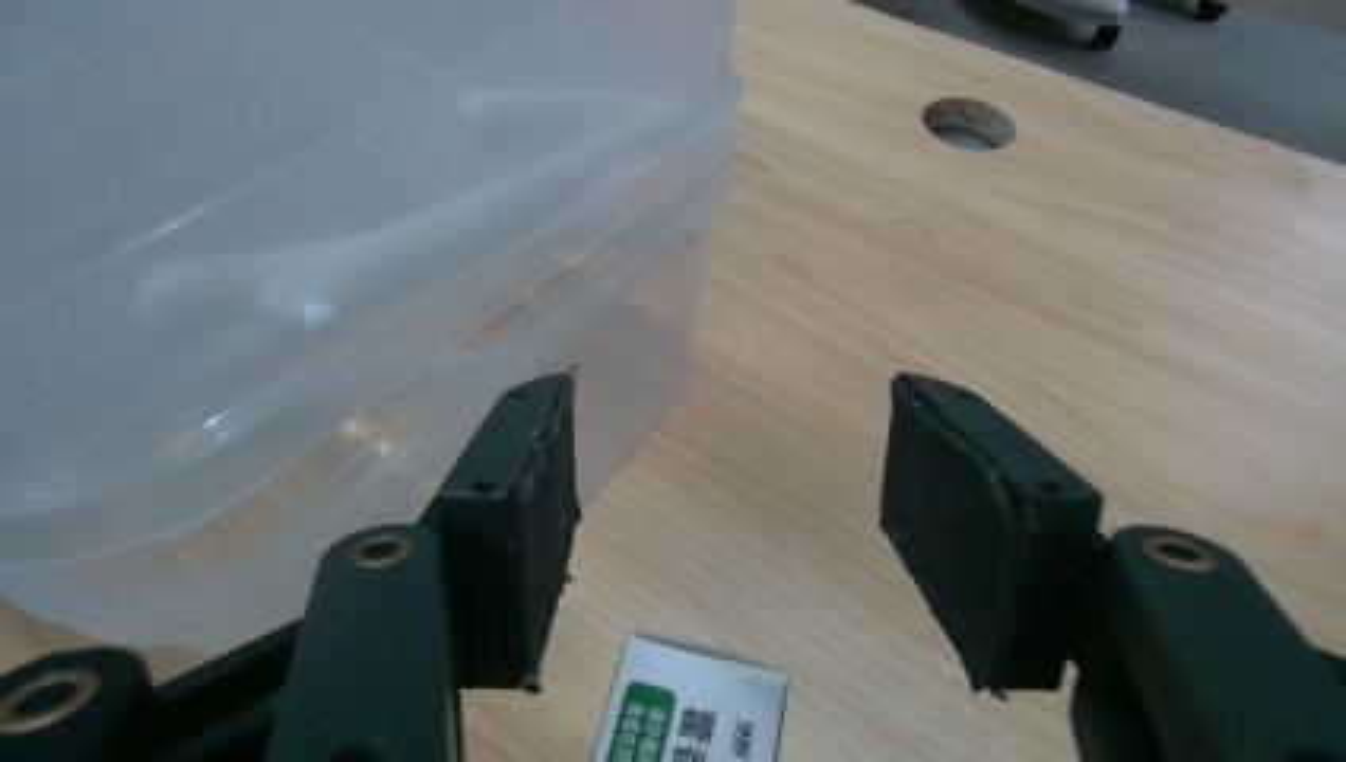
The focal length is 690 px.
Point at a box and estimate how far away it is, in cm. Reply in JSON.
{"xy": [699, 700], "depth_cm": 10.7}
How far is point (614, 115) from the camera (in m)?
0.156
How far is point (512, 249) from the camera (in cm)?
14.1
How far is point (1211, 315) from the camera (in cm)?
29.0
